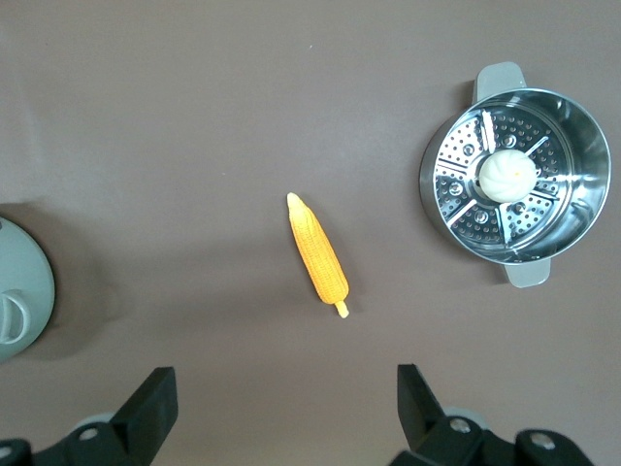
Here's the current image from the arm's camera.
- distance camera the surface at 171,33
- 0.563 metres.
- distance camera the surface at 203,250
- 0.609 metres.
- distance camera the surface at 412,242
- 0.595 metres.
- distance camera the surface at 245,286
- 0.615 metres.
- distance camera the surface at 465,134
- 0.563 metres.
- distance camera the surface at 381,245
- 0.599 metres.
